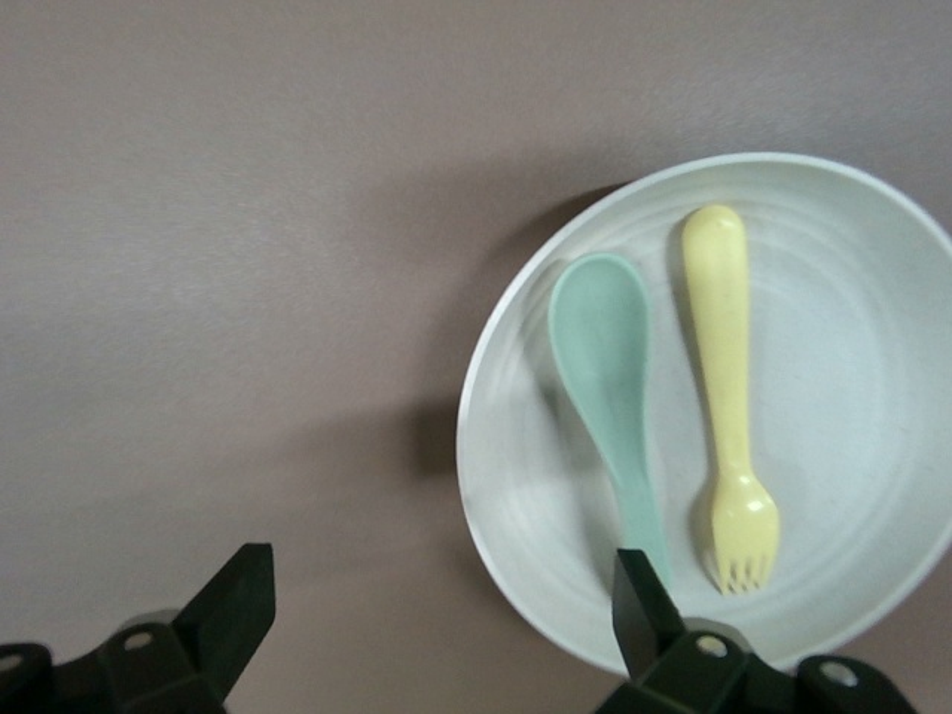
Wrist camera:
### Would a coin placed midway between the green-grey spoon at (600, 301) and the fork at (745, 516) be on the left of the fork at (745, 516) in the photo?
yes

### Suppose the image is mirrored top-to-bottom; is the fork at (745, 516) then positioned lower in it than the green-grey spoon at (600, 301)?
no

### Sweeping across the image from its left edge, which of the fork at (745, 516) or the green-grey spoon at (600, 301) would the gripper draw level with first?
the green-grey spoon

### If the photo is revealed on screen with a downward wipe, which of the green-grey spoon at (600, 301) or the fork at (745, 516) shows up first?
the green-grey spoon

